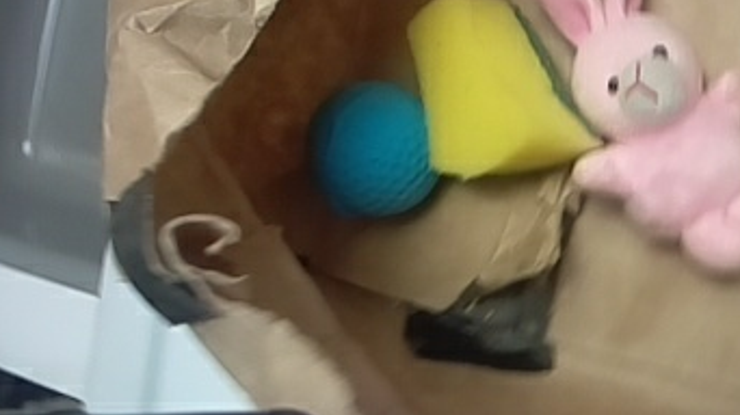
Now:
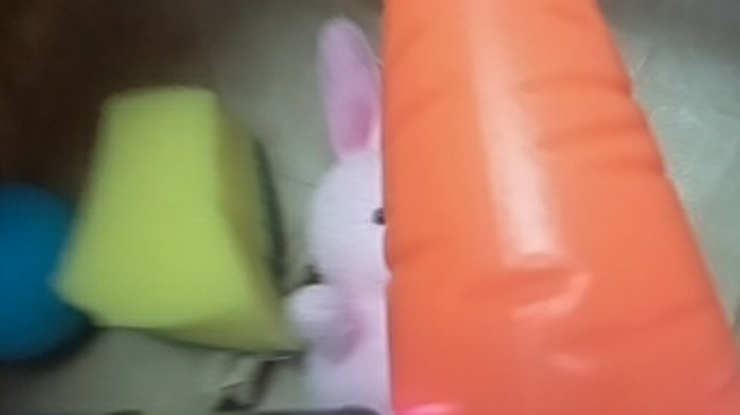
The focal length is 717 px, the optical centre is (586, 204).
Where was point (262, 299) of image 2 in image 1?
[590, 122]
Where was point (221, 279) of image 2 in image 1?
[562, 111]
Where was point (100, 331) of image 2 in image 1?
[453, 181]
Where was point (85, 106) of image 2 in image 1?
[392, 16]
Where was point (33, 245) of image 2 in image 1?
[408, 118]
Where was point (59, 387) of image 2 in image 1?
[430, 229]
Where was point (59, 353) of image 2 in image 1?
[425, 204]
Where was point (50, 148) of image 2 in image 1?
[377, 54]
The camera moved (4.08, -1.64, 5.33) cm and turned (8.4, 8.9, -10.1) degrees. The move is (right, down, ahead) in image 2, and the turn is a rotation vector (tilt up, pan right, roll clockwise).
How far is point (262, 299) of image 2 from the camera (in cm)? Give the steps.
Same point in image 1: (590, 122)
Lens distortion: small
Without the rotation = (590, 122) rotated by (-8.4, -8.9, 10.1) degrees = (484, 219)
Parallax in x = 484 − 262 = 222 px
Pixels from centre = 484 − 586 = -102 px
Depth = (focal length × move right − pixels from centre × move ahead) / parallax = (717 × 4.08 − (-102) × 5.33) / 222 = (2925.36 − (-543.66)) / 222 = 3469.02 / 222 = 15.6 cm
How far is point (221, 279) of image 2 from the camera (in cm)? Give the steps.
Same point in image 1: (562, 111)
Lens distortion: too large to triangulate
Depth by eye ≈ 14.8 cm
